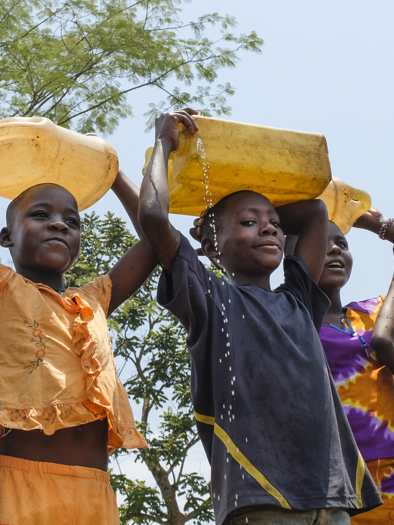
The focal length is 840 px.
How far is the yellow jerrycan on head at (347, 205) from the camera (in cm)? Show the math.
Endpoints: (332, 177), (368, 209)
True size ≈ 25.6 cm
Apparent size = sqrt((368 - 332)^2 + (209 - 177)^2) = 48 px
Depth = focal length * true size / apparent size = 840 * 25.6 / 48 = 448.0 cm
